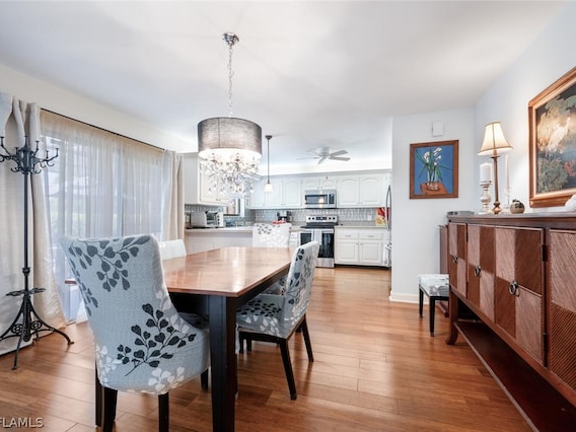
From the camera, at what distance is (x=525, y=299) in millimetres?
1114

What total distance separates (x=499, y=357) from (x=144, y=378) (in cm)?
203

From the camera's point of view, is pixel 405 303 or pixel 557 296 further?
pixel 405 303

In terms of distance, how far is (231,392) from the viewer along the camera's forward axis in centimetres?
124

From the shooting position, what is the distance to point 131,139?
3435mm

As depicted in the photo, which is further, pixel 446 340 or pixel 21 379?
pixel 446 340

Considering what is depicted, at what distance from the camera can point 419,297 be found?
9.81 ft

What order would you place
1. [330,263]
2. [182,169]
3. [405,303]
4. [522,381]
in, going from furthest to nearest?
[330,263] → [182,169] → [405,303] → [522,381]

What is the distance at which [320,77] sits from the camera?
239cm

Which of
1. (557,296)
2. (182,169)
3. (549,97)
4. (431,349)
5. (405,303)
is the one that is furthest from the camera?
(182,169)

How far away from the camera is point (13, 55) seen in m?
2.18

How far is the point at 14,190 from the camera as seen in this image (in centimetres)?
233

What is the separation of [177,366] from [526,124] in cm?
279

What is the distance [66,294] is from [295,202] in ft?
15.5

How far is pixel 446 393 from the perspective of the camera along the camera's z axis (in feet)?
5.27

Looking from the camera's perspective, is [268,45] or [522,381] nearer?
[522,381]

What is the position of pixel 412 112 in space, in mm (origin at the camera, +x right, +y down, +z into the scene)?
(1513, -1263, 3206)

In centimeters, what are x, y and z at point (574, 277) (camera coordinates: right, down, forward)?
(92, 20, 83)

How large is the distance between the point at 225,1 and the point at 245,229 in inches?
122

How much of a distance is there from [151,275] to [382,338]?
6.88 feet

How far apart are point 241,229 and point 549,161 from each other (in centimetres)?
360

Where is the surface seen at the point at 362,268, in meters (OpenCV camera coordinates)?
(1.63, 1.13, 5.78)

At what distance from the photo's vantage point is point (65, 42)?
1.99 m
